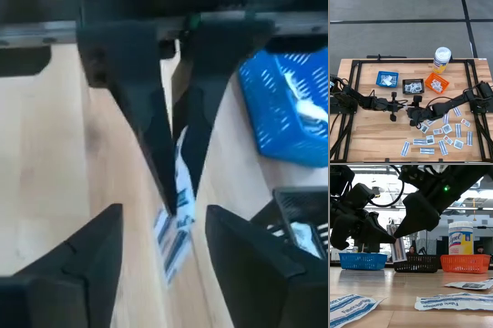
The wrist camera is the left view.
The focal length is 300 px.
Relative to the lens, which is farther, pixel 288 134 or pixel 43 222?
pixel 288 134

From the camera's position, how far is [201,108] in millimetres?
115

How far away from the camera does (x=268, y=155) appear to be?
30.3cm

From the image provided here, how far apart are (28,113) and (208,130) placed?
0.142m

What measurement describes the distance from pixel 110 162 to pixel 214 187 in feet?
0.303

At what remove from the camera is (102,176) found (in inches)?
8.13

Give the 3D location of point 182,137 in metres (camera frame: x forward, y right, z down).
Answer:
(0.116, 0.007, -0.010)

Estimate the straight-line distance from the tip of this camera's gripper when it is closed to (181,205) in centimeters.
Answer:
1.2

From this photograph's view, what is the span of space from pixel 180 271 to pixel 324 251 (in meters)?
0.149

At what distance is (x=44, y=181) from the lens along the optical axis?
184 millimetres

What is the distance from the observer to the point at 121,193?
8.18 inches

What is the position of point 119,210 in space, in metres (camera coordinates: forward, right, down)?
(0.098, -0.015, 0.016)

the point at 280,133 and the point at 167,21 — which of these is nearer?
the point at 167,21

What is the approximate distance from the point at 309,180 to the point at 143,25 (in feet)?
0.926

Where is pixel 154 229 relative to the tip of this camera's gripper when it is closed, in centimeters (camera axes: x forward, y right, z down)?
(9.7, -0.7, 2.7)

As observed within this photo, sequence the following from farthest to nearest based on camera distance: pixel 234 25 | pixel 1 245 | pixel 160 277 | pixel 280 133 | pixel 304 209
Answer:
pixel 280 133, pixel 304 209, pixel 160 277, pixel 1 245, pixel 234 25

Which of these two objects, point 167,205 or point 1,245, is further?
point 1,245

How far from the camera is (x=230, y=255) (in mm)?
86

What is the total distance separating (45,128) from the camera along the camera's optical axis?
0.202m

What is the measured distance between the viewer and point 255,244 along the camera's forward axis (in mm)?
75

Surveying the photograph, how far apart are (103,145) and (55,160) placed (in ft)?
0.128

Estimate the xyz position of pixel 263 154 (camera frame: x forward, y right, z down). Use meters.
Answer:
(0.303, 0.097, -0.009)

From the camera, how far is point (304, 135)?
10.29 inches

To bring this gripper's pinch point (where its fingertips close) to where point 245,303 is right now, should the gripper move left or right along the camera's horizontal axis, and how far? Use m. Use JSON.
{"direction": "right", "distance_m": 0.021}

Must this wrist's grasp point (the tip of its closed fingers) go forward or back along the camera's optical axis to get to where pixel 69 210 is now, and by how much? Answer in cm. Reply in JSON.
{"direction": "forward", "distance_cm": 7.4}

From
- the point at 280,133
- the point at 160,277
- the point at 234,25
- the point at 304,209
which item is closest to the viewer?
the point at 234,25

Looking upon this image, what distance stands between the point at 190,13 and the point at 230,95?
0.224m
